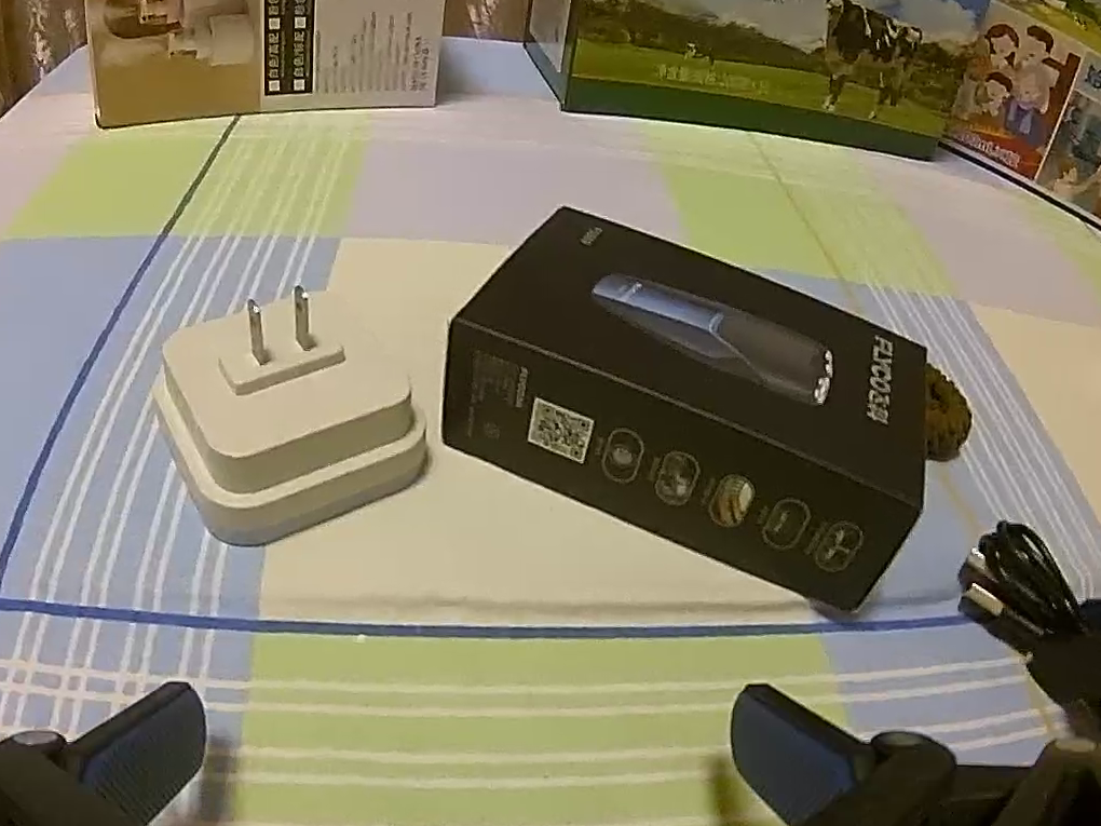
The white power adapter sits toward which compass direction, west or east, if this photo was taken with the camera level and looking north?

west

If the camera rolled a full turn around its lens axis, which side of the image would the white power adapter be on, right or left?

left

